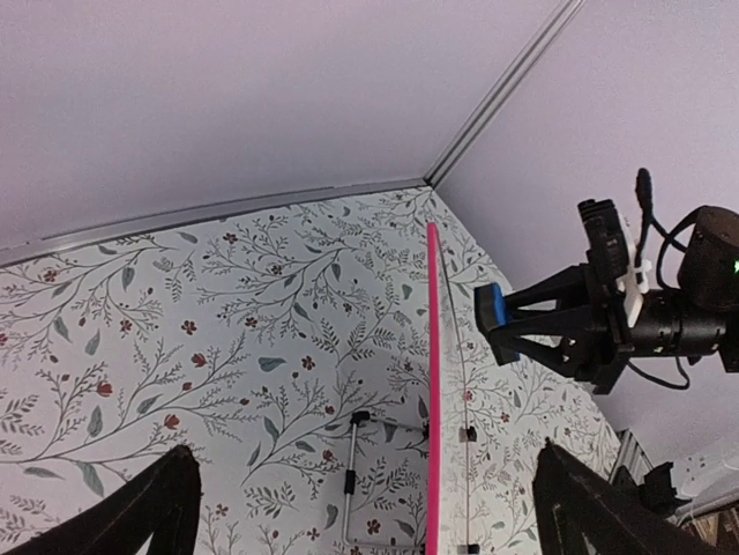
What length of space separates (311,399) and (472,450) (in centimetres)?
23.3

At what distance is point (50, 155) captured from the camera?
30.0 cm

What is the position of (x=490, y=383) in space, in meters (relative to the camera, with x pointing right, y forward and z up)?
(0.191, 0.569, -0.170)

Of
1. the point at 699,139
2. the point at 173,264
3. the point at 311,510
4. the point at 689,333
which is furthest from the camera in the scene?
the point at 699,139

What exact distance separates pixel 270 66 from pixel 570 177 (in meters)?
0.580

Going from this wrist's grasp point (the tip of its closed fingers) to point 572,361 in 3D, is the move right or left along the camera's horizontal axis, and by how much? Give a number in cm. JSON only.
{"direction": "right", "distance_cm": 15.7}

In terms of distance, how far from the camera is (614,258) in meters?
0.215

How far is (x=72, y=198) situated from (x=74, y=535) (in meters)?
0.440

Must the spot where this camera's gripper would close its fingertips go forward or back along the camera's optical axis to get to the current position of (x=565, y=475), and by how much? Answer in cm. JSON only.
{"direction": "back", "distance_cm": 1.7}

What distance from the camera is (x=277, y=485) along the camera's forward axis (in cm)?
34.2

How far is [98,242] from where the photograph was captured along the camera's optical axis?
0.396 m

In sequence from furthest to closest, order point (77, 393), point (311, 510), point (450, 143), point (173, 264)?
point (450, 143), point (173, 264), point (311, 510), point (77, 393)

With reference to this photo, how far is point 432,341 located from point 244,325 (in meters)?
0.262

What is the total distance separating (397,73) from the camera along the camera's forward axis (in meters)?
0.530

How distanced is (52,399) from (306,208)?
1.460 feet

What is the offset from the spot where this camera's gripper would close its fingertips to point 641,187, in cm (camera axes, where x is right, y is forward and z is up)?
(18.3, 12.0, 10.8)

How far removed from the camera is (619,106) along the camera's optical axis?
57.1 cm

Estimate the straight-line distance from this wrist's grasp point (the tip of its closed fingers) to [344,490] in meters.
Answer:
0.328

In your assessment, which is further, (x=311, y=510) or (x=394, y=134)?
(x=394, y=134)

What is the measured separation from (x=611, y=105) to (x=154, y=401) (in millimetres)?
823

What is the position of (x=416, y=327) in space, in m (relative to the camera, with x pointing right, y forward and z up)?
(0.073, 0.565, -0.081)

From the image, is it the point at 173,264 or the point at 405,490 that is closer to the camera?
the point at 405,490

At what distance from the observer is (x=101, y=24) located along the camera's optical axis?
0.237m

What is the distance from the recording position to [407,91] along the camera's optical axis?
0.582 meters

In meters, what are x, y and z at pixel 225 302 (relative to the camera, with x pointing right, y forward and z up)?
(-0.164, 0.439, -0.035)

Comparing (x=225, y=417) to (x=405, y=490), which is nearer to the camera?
(x=225, y=417)

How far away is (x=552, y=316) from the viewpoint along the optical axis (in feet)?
0.866
